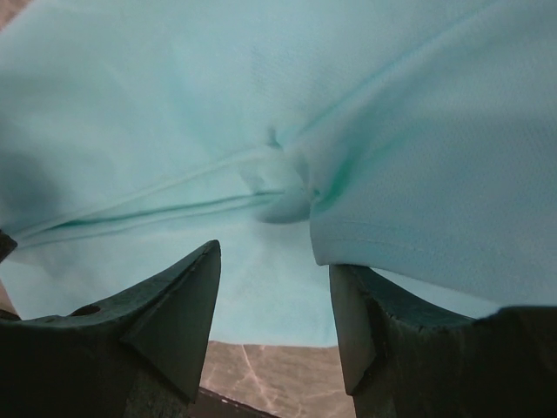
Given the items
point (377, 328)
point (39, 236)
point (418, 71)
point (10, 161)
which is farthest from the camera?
point (39, 236)

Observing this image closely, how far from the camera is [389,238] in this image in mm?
134

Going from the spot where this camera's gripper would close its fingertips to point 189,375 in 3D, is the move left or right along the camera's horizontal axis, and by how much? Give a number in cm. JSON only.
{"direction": "left", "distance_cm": 2.4}

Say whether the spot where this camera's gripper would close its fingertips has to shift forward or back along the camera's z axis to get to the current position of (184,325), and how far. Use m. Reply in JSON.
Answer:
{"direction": "back", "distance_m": 0.052}

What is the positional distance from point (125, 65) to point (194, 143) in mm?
48

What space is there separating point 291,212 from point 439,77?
88 mm

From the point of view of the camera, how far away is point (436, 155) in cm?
12.1

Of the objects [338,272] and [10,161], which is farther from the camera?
[10,161]

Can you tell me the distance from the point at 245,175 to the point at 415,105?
3.44 inches

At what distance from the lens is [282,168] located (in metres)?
0.160

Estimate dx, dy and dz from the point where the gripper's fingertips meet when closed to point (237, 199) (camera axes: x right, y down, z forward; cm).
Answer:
(-2.1, -2.3, 3.5)

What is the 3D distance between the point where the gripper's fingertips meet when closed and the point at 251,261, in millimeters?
56

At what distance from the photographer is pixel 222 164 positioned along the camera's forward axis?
17.5cm

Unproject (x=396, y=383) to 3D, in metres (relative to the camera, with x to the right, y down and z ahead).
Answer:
(0.020, 0.032, 0.062)

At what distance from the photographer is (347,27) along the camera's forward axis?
0.120 metres

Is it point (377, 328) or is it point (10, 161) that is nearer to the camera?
point (377, 328)

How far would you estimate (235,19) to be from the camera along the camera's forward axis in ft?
0.438

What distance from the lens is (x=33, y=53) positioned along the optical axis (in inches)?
7.09

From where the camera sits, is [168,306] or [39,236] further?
[39,236]

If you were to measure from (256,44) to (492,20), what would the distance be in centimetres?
8.2

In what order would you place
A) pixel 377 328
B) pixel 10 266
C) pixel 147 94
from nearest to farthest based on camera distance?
pixel 377 328, pixel 147 94, pixel 10 266

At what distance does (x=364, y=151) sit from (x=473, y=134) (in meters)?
0.038

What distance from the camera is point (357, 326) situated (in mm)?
87

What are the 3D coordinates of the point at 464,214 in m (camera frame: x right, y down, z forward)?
(0.066, 0.003, 0.125)

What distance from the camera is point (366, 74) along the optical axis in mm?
123

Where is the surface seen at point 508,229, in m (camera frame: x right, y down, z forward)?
(0.080, 0.008, 0.122)
